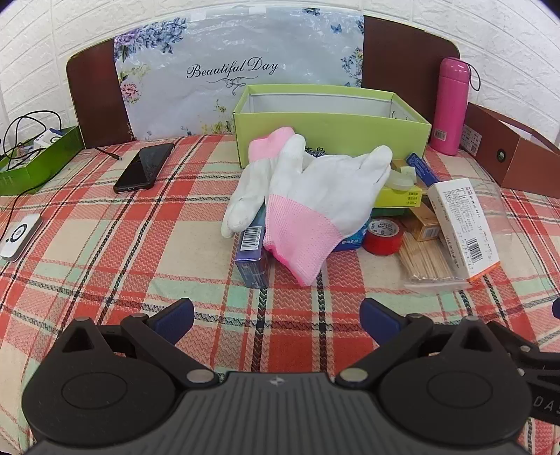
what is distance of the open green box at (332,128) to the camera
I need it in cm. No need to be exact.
Close to 32 centimetres.

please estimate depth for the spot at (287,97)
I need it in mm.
Depth: 429 millimetres.

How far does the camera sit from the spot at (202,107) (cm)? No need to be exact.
About 46 centimetres from the camera.

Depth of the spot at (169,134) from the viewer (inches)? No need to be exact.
Somewhere near 20 inches.

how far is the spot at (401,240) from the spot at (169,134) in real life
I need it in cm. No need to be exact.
50 centimetres or so.

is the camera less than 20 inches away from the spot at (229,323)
yep

